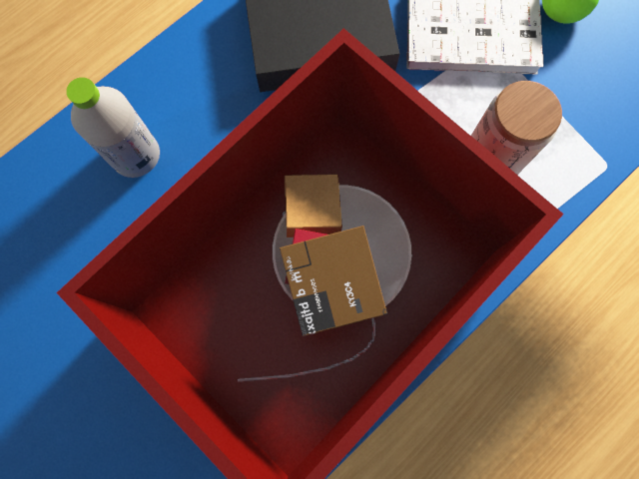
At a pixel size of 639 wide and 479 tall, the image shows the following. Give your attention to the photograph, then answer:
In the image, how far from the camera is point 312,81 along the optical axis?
1.993 feet

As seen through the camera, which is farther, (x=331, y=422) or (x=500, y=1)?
(x=500, y=1)

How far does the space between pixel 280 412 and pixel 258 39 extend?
478 millimetres

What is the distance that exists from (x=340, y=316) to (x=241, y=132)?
214 millimetres

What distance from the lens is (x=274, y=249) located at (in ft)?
2.171

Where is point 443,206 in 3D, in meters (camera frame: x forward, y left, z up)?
(0.728, -0.162, 0.044)

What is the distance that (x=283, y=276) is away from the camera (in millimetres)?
666

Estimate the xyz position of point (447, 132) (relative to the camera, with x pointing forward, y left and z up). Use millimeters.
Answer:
(576, -132, 111)

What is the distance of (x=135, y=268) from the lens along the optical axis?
0.608 metres

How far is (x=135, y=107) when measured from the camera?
2.519 ft

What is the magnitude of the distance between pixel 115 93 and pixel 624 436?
154.8cm

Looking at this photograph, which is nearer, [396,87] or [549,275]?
[396,87]

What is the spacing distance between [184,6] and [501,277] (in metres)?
1.656

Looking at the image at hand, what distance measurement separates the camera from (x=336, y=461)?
498mm

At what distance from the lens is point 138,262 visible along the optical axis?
602 mm

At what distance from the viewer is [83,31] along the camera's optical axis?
1.823 metres

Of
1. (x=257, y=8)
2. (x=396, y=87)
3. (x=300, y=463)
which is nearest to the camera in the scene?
(x=396, y=87)

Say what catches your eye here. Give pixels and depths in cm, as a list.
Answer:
- bottle [112, 128]: 62.2 cm
- box [313, 204]: 63.9 cm
- jar [519, 123]: 61.4 cm
